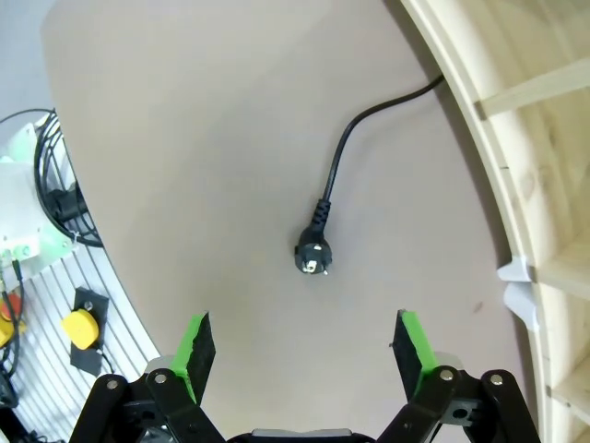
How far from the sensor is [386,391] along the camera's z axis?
0.361 meters

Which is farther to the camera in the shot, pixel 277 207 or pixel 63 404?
pixel 63 404

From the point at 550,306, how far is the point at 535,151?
17.6 centimetres

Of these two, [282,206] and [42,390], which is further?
[42,390]

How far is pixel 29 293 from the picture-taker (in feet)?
1.487

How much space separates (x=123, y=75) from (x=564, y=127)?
50.1cm

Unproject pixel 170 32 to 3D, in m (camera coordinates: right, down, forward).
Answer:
(-0.140, -0.219, 0.310)

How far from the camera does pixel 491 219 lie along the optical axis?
1.152ft

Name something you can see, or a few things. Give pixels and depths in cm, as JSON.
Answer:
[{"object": "brown tabletop", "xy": [183, 137], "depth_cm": 32.2}]

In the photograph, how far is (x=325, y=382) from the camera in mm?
354

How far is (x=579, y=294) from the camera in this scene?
230 mm

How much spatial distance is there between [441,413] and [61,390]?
68.4 cm

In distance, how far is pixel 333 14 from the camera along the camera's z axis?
320mm

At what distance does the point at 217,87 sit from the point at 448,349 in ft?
1.319

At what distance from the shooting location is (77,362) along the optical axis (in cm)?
45.4

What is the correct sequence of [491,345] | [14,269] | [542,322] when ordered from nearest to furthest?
[542,322]
[491,345]
[14,269]

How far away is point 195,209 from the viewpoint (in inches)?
12.92

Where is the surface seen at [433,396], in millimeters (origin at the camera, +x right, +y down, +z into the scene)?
(38, 46, 79)
